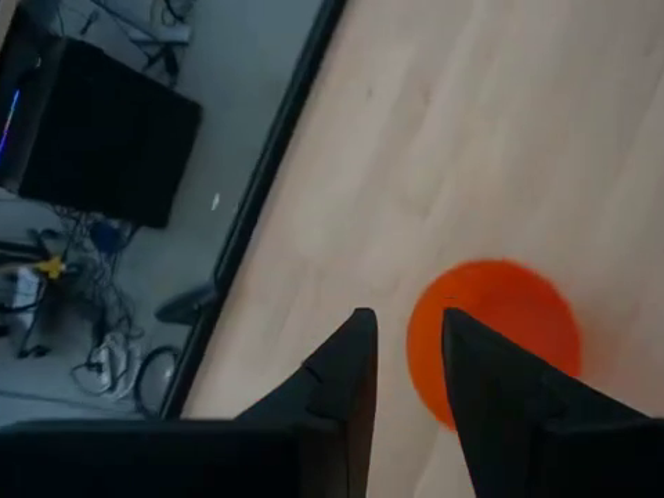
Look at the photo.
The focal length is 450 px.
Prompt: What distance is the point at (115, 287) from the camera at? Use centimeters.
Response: 241 cm

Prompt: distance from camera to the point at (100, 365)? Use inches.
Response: 90 in

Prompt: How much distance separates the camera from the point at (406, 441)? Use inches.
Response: 14 in

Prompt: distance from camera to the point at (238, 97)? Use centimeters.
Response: 207 cm

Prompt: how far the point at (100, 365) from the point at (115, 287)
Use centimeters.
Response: 40 cm

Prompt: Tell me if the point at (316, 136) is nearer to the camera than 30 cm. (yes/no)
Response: No

